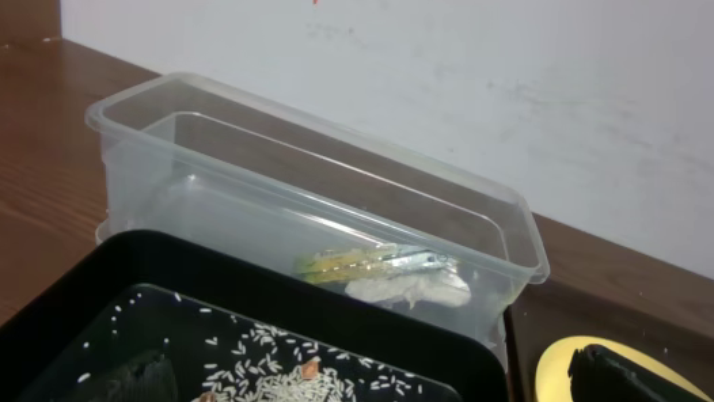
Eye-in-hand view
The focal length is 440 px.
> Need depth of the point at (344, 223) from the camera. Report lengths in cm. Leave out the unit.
28.0
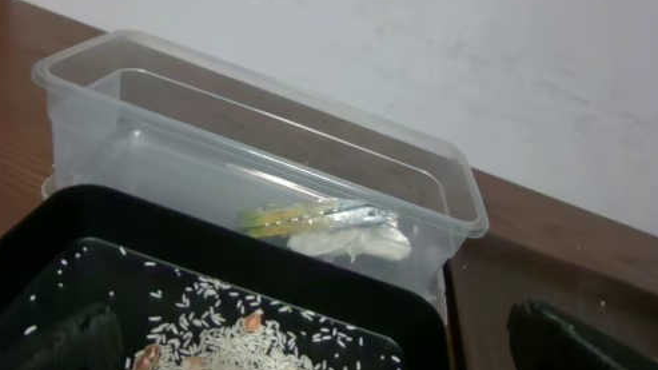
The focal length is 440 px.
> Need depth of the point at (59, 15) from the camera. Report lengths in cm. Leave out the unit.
58.9
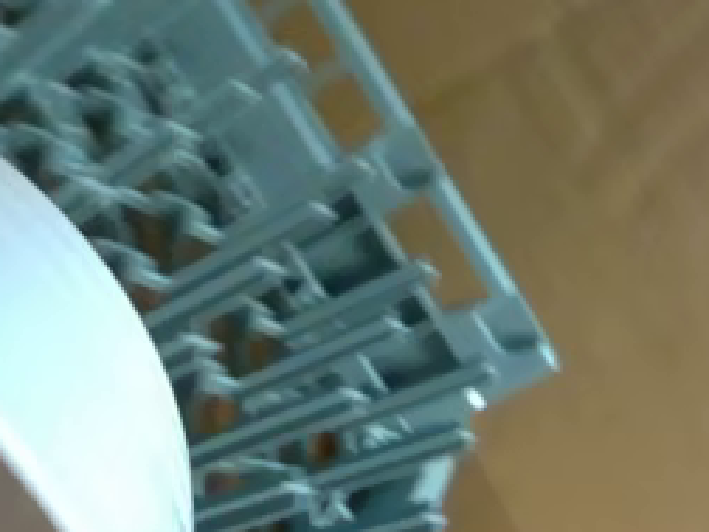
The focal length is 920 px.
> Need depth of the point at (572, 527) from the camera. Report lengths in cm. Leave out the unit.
60.2
